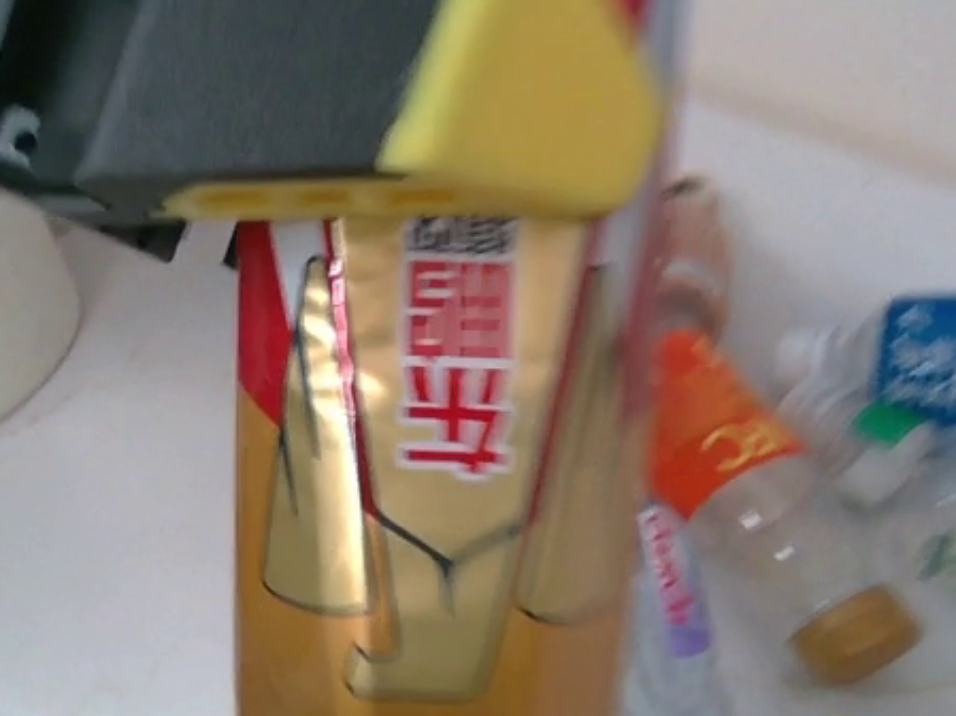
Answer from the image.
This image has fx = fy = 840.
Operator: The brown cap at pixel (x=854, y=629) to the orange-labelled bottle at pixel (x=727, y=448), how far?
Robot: 77 millimeters
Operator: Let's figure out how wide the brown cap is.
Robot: 37 millimeters
